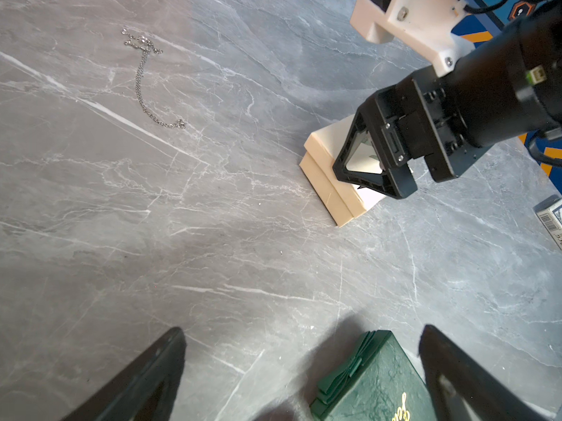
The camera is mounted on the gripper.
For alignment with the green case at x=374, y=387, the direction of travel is right.
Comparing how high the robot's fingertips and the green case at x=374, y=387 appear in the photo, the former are higher.
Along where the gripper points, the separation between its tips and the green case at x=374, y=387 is 41 mm.
